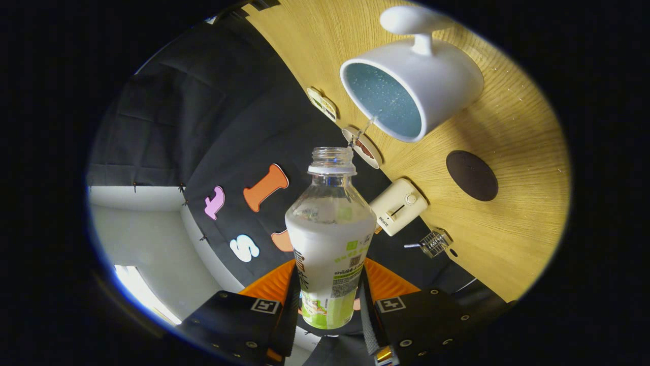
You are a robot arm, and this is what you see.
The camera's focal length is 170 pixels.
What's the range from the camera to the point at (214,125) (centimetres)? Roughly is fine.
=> Around 88 centimetres
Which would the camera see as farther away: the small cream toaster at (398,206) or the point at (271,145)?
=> The point at (271,145)
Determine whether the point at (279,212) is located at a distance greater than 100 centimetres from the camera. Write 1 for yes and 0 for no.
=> 0
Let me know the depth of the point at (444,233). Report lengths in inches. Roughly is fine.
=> Around 16 inches
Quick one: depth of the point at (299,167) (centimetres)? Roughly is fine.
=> Around 76 centimetres
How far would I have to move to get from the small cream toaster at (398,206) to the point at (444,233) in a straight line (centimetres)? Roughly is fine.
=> Around 21 centimetres
